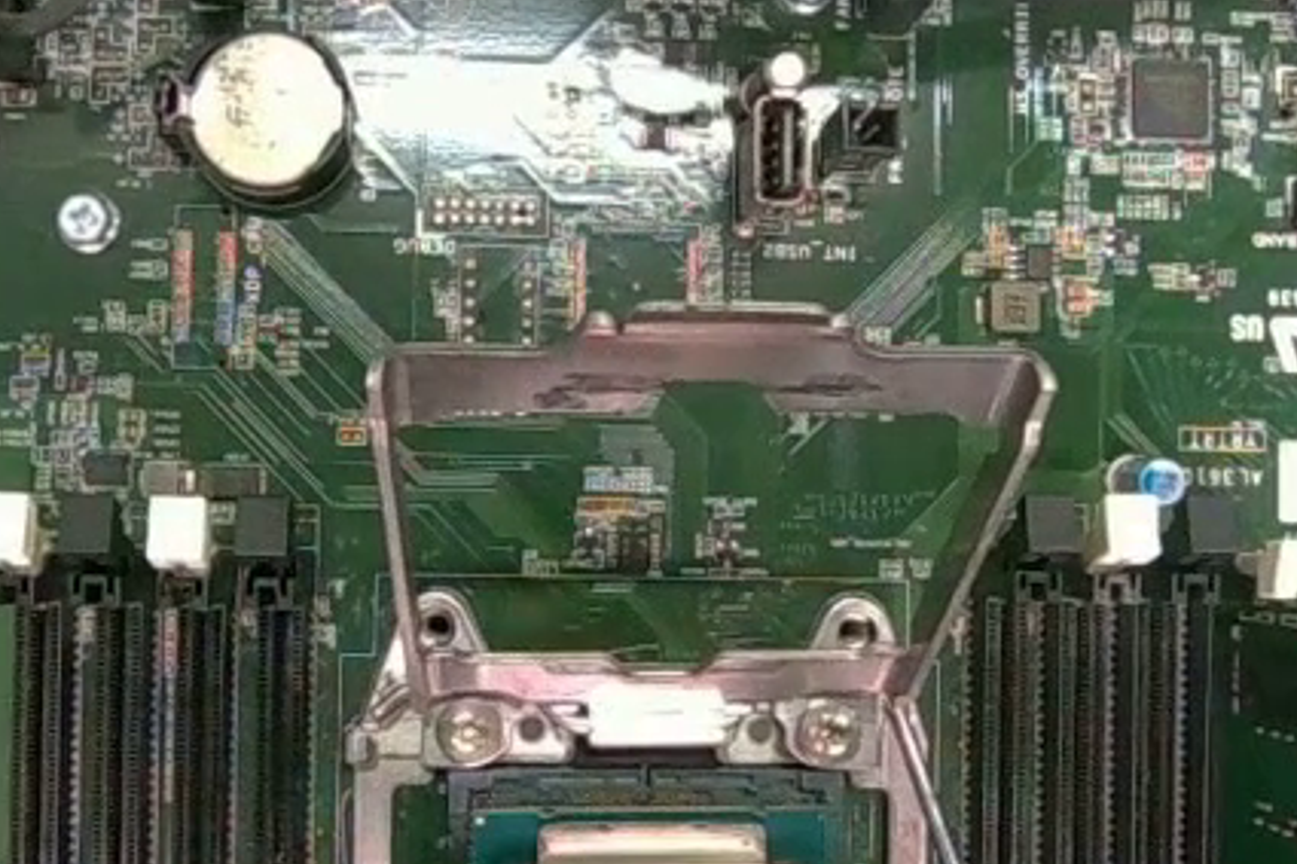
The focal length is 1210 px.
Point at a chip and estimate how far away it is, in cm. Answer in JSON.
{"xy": [1173, 96], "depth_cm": 16.6}
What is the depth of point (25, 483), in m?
0.16
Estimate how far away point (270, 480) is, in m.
0.16
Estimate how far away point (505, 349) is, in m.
0.16
